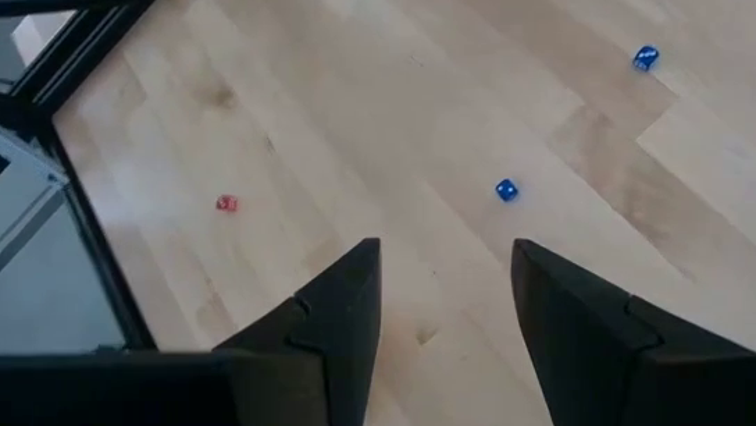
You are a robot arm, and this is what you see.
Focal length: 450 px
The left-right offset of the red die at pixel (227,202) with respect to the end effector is 20 centimetres to the left.
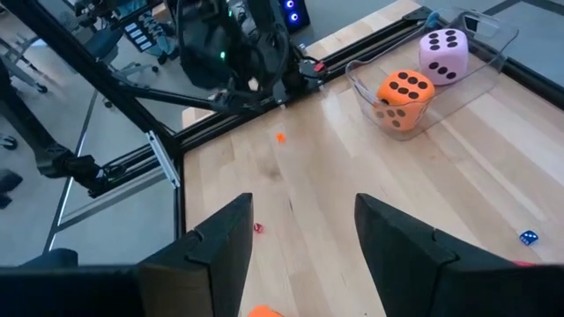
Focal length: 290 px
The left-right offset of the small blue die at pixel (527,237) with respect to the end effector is 32 centimetres to the right.
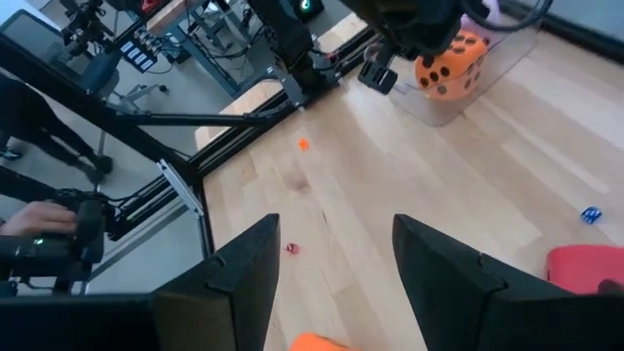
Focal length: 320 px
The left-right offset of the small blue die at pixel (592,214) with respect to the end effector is 32 centimetres to the right.
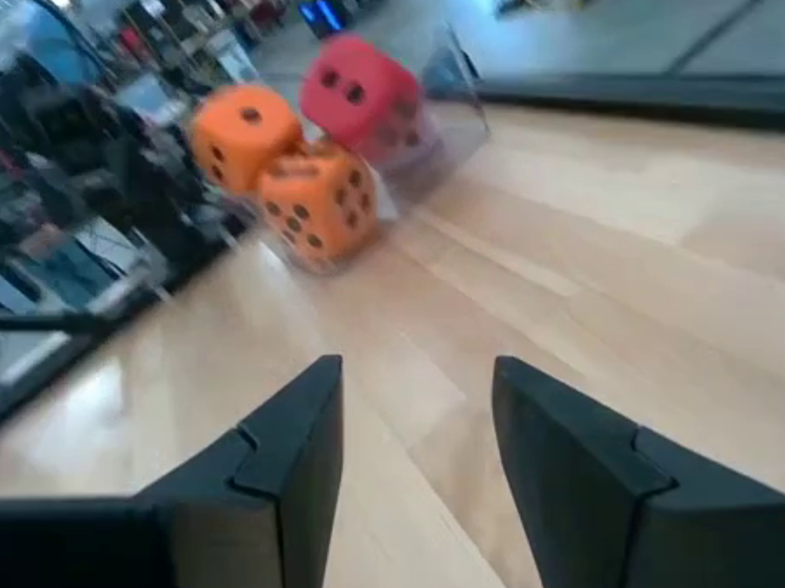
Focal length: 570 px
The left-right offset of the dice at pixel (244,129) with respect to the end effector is 12 centimetres to the left.
